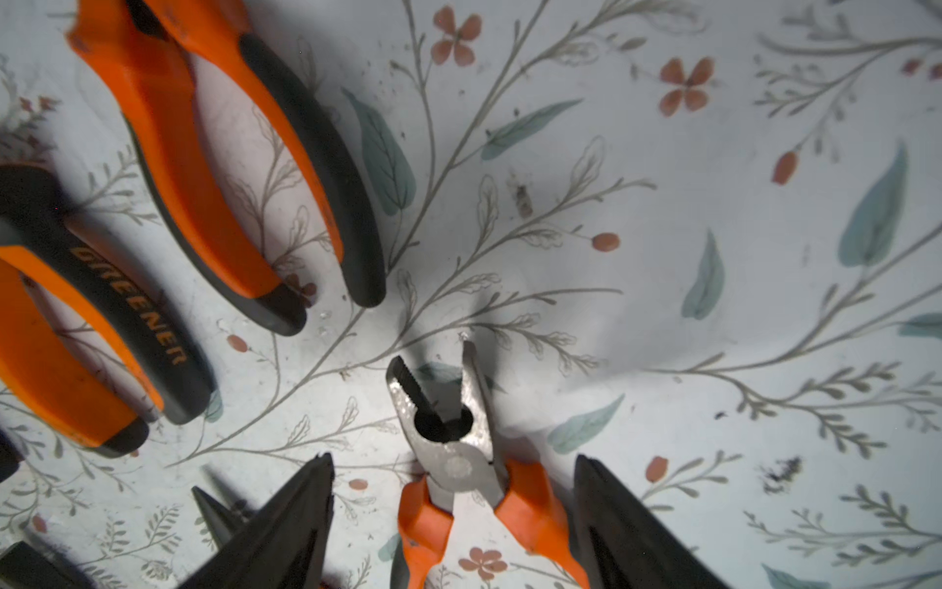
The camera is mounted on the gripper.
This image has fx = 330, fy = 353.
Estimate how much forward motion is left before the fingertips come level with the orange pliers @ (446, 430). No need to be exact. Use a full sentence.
Only counting the approach direction, the orange pliers @ (446, 430) are forward of the fingertip plane by 2 cm.
